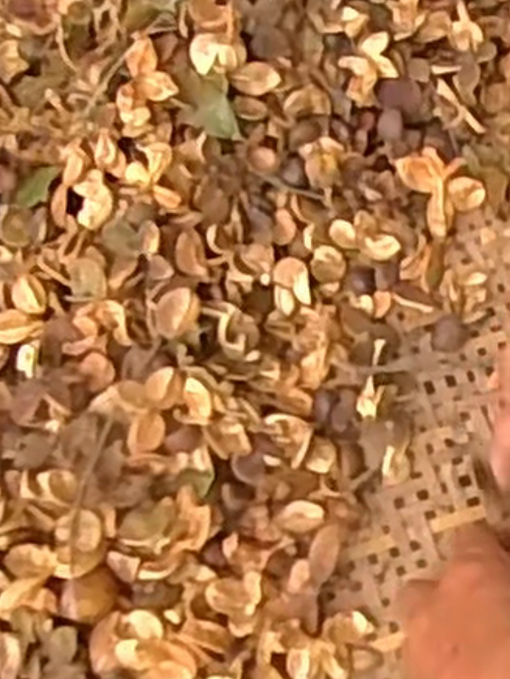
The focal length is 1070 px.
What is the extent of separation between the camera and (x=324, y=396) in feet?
1.76

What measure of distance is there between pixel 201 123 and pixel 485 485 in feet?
0.78

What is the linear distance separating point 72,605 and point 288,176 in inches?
9.31

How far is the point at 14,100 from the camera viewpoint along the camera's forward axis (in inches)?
25.31

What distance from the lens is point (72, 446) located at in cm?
51.6

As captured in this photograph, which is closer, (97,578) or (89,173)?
(97,578)

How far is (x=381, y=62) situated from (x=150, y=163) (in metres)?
0.15

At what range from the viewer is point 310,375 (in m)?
0.55

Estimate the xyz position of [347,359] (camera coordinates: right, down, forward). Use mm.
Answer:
(46, 10, 537)

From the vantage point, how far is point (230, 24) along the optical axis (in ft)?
1.80

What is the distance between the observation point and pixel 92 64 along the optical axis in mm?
572

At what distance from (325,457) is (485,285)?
130 millimetres

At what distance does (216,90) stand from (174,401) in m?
0.17

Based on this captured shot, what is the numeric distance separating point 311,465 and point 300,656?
86 mm

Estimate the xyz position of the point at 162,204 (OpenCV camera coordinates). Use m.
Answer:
(-0.048, -0.071, 0.558)

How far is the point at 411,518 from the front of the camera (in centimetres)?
52.1

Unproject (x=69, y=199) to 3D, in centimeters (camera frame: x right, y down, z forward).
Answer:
(-10.1, -7.7, 59.1)

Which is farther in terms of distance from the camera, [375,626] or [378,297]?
[378,297]

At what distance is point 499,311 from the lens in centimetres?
56.1

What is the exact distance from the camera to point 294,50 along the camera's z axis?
585 mm
